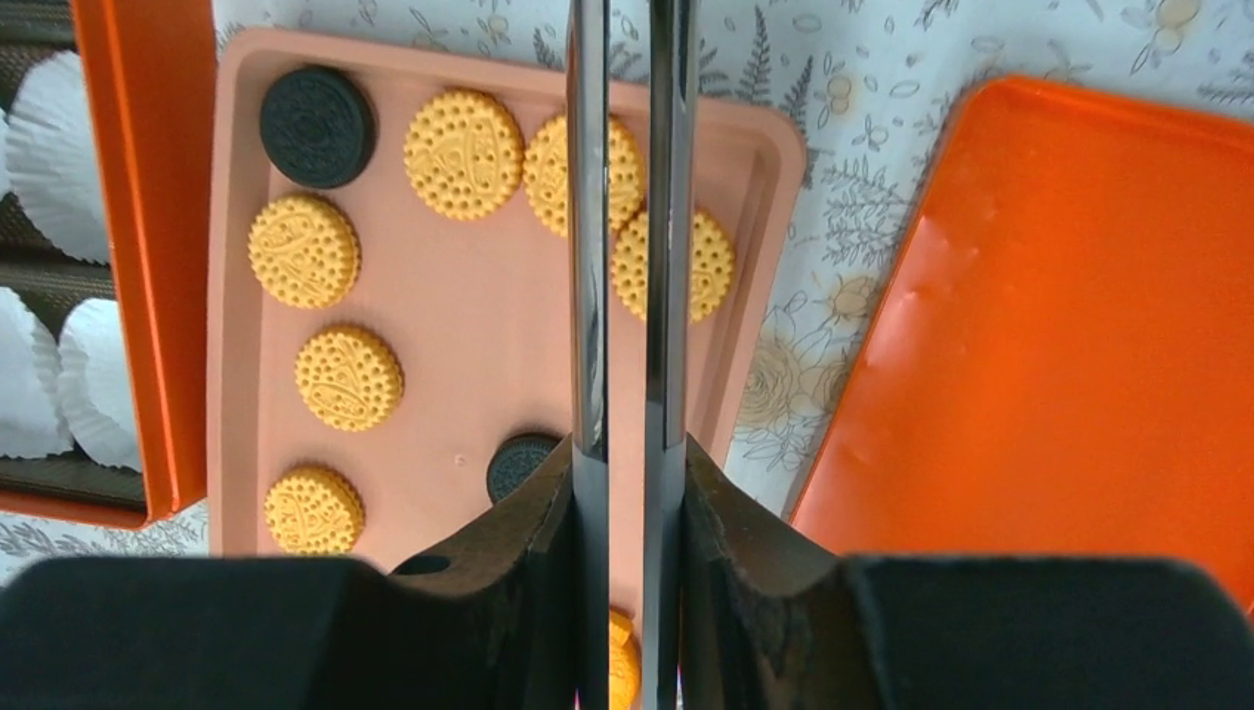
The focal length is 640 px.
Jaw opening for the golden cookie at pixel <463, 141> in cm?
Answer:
4.8 cm
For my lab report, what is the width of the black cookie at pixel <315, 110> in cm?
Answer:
4.7 cm
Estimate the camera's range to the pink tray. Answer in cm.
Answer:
27.6 cm
